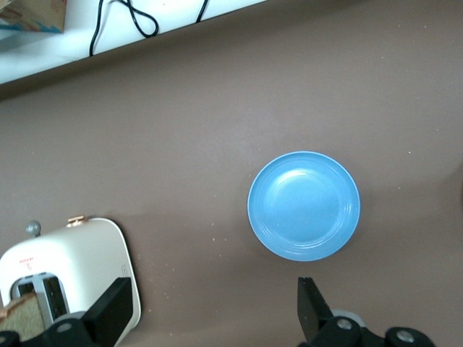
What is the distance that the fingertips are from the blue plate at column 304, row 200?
about 38.1 cm

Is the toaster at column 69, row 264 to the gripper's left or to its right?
left

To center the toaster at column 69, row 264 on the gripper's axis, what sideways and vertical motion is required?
left 23.5 cm / down 9.0 cm

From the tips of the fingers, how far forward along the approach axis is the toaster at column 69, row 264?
about 24.3 cm

